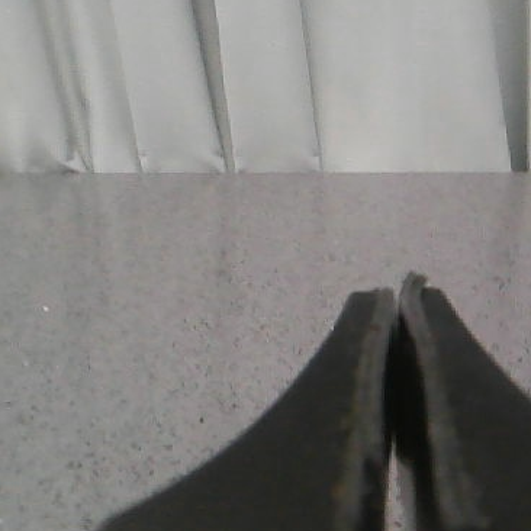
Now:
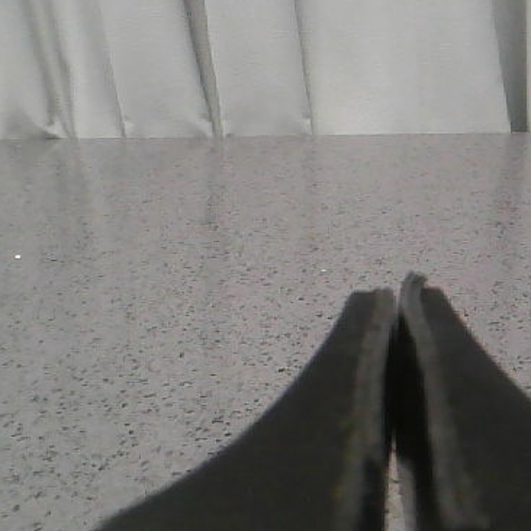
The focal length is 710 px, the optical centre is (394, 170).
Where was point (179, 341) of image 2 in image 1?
[198, 391]
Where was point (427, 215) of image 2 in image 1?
[431, 261]
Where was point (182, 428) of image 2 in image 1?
hidden
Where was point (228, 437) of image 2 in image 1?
hidden
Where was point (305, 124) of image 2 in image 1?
[314, 161]
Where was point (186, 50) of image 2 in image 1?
[201, 89]
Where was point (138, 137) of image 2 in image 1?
[154, 171]
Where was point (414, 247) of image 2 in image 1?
hidden
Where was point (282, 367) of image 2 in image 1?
hidden
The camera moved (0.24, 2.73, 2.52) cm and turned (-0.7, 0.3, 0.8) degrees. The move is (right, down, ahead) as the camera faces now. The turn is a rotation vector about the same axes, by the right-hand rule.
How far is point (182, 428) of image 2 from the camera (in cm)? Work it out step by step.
Match in image 1: hidden, so can't triangulate
Estimated depth ≈ 27.1 cm
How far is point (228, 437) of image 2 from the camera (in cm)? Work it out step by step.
Match in image 1: hidden, so can't triangulate
Estimated depth ≈ 26.4 cm
